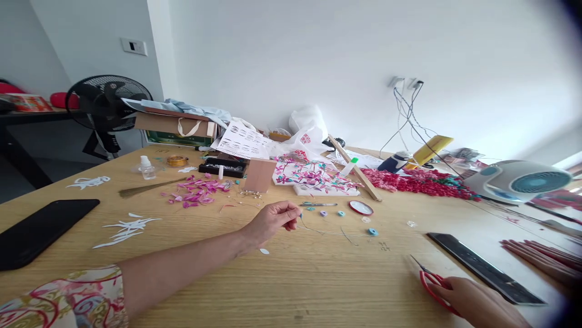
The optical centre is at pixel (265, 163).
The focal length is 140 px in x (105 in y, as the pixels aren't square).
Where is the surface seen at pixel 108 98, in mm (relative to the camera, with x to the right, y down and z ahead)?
(-746, -407, 676)

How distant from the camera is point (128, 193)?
0.375 meters

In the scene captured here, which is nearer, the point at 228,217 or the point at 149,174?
the point at 228,217

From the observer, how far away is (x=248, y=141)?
2.446 ft

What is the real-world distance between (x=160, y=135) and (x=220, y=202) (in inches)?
22.20

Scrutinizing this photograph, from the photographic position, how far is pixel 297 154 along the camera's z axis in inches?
31.24

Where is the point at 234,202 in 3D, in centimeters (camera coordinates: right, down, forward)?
(-8.7, 14.7, 40.3)

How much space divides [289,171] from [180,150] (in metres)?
0.520

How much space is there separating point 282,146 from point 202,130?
1.256 feet

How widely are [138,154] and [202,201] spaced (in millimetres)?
436

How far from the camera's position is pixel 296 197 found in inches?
18.89

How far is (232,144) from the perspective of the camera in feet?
2.157

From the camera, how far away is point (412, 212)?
0.523 metres

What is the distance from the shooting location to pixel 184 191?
0.405 m

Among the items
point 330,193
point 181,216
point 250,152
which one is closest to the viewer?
point 181,216

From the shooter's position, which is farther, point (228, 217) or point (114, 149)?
point (114, 149)

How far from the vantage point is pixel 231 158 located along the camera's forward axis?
0.658m

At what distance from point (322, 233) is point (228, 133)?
0.641m

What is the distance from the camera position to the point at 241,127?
794 millimetres

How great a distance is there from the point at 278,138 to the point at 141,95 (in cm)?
83.2

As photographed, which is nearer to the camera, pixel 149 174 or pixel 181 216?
pixel 181 216

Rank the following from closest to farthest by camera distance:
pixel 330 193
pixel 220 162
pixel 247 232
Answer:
pixel 247 232
pixel 330 193
pixel 220 162

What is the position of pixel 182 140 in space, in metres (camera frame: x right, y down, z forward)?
(-0.412, -0.152, 0.704)
